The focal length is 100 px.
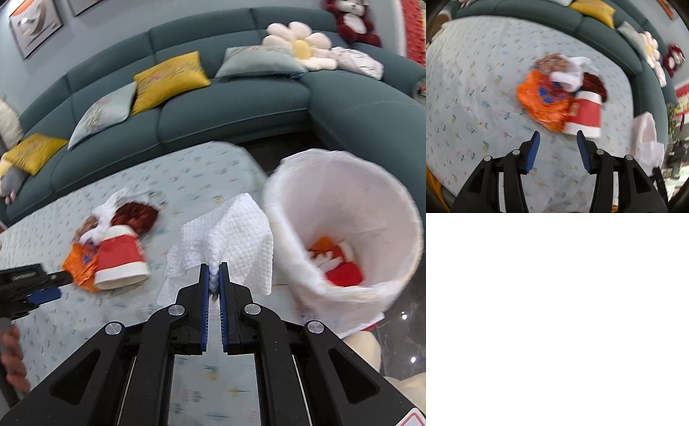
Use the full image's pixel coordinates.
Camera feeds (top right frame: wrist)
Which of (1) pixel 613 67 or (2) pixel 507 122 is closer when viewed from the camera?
(2) pixel 507 122

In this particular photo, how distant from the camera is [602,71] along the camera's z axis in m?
0.294

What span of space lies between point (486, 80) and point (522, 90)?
0.092 metres

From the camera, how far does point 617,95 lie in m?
0.284

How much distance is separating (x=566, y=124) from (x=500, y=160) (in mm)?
125

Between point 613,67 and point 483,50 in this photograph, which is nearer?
point 483,50

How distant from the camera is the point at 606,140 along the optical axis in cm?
22.2

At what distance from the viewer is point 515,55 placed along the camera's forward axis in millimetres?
208

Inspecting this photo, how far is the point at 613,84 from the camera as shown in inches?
11.54

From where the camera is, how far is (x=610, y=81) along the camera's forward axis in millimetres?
293

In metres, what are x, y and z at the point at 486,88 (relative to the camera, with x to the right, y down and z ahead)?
(-0.145, -0.036, 0.165)

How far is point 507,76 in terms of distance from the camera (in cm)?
18.8

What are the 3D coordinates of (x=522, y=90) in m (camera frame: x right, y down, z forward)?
(-0.061, -0.028, 0.168)

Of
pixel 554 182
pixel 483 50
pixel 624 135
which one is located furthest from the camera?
pixel 624 135

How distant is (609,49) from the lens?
60.7 cm

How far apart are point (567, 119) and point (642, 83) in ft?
2.842

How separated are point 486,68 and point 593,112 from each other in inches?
9.83

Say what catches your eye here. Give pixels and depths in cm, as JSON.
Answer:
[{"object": "red cup", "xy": [584, 113], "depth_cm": 17.8}, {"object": "orange wrapper", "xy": [541, 100], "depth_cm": 19.0}, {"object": "tablecloth", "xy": [475, 82], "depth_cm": 15.9}]
